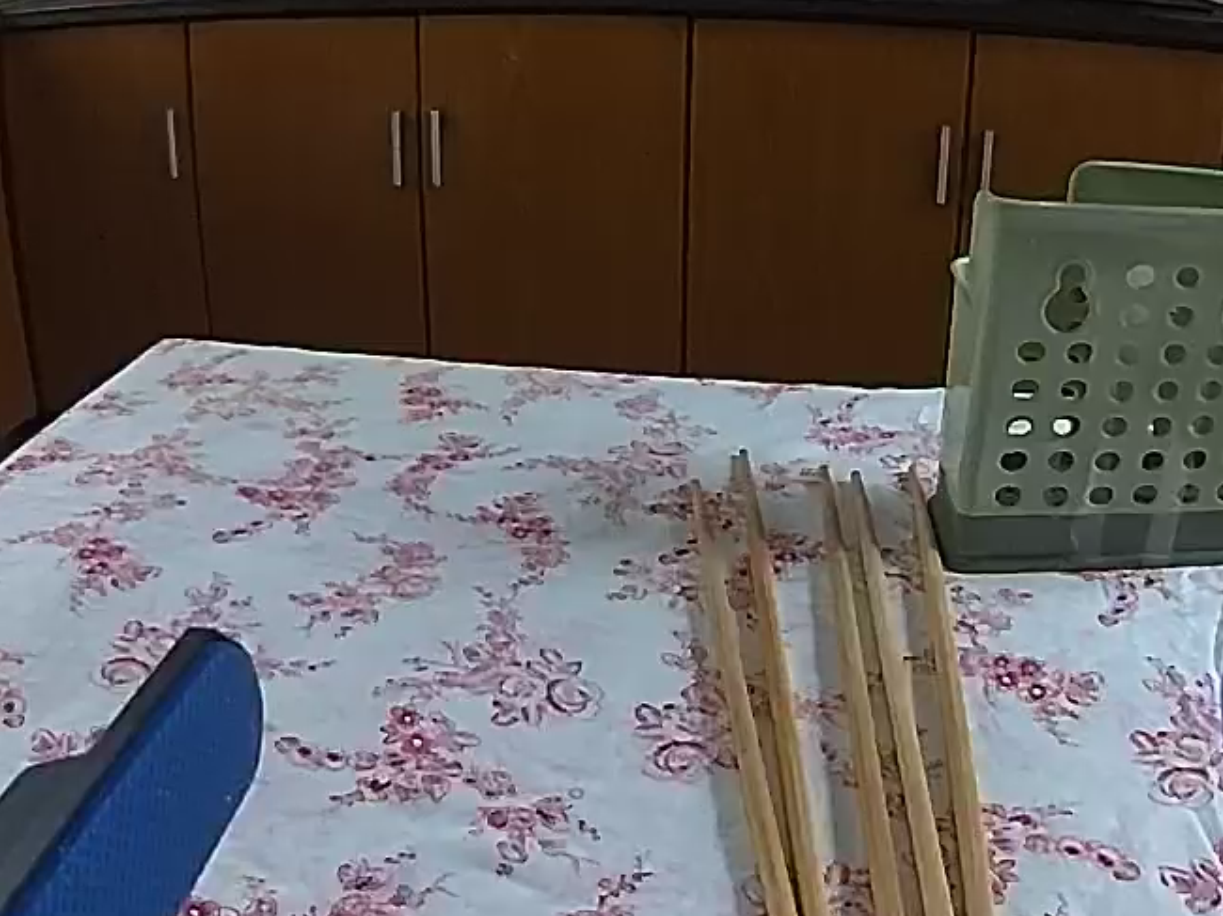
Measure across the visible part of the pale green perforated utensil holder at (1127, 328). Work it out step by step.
Physical span ≈ 15.1 cm
Edges: (1116, 566), (1150, 167)
Span in pixels = √((1150 − 1116)² + (566 − 167)²) = 400 px
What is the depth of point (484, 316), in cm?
162.3
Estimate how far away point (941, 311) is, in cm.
158.9
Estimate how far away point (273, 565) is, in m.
0.383
